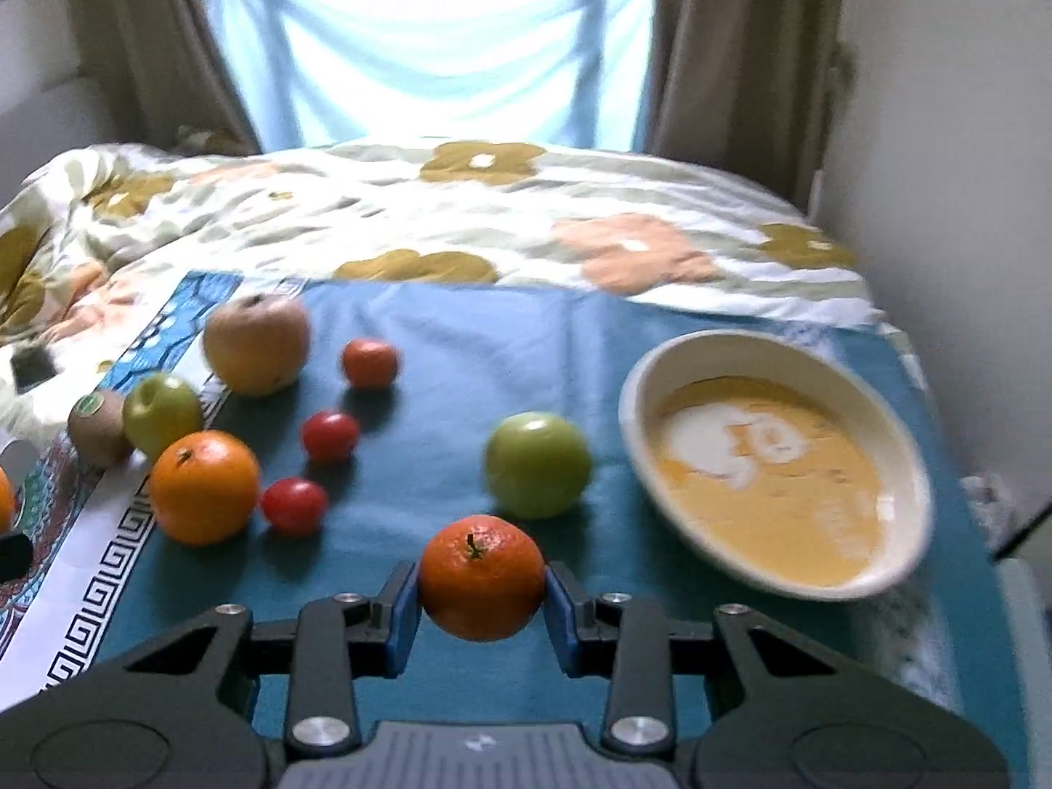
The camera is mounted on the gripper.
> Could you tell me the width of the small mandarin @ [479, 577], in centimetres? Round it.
~3 cm
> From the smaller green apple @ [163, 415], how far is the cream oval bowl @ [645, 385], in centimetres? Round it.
~28 cm
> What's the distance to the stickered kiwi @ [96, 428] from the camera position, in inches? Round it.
~11 in
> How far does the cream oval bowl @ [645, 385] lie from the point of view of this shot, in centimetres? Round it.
~30 cm
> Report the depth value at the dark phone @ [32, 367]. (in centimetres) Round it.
~67 cm
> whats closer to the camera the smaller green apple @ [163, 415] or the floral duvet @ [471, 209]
the smaller green apple
